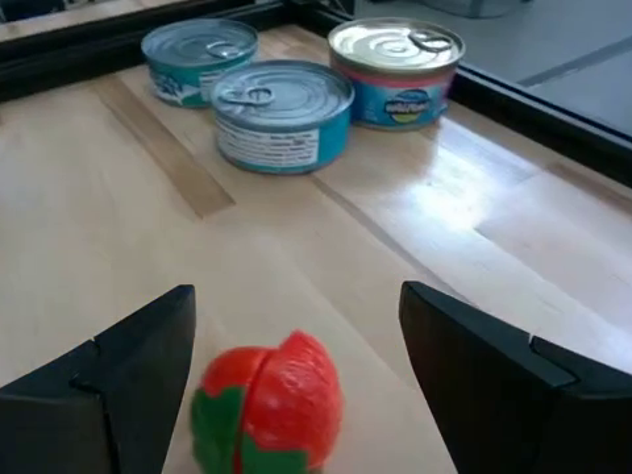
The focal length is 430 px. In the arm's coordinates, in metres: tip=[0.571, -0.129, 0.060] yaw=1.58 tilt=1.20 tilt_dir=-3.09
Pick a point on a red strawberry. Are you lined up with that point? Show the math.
Red strawberry: pixel (269, 403)
Spot straight below the gripper: (309, 362)
Gap right in the image ≈ -0.011 m
Gap up in the image ≈ -0.014 m
Image right, in the arm's axes = (cos(yaw), sin(yaw)) = (cos(1.58), sin(1.58)) = (-0.009, 1.000)
Image up, in the arm's axes = (-sin(yaw), cos(yaw)) = (-1.000, -0.009)
Move = gap right × image right + gap up × image up = -0.011 × (-0.009, 1.000) + (-0.014) × (-1.000, -0.009) = (0.014, -0.011) m
Goal = tip + move = (0.571, -0.129) + (0.014, -0.011) = (0.585, -0.140) m
Length of the move = √(0.014² + (-0.011)²) = 0.018 m
Lined up (within 0.02 m)? 0.018 < 0.02, so yes
